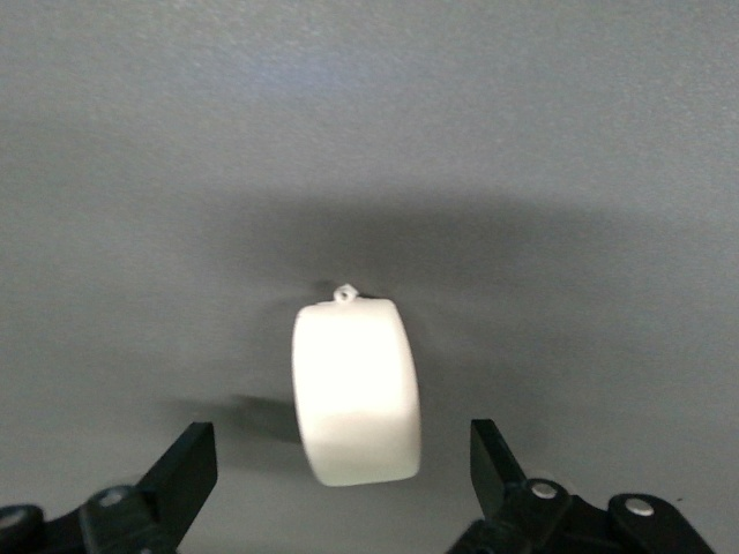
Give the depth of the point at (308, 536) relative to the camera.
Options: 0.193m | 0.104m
0.193m
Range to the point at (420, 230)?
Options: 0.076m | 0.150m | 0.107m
0.150m
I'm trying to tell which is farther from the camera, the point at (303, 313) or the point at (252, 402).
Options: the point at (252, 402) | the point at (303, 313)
the point at (252, 402)
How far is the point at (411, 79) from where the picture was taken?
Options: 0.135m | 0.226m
0.135m
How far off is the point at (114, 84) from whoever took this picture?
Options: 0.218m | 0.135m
0.135m
